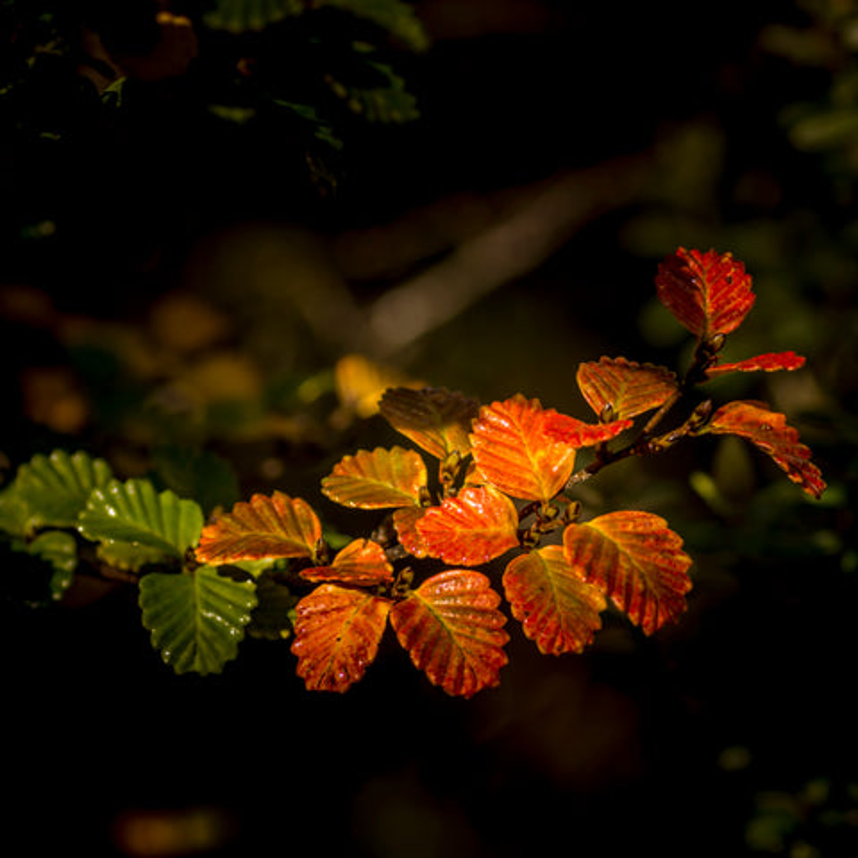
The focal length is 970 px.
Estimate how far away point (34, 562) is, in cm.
22.5
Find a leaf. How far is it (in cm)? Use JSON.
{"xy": [454, 631], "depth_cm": 19.2}
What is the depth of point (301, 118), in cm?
22.2
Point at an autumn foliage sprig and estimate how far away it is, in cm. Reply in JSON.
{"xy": [508, 512], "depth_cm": 19.8}
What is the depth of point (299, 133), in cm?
22.5
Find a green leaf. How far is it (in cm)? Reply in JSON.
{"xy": [142, 517], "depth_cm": 22.0}
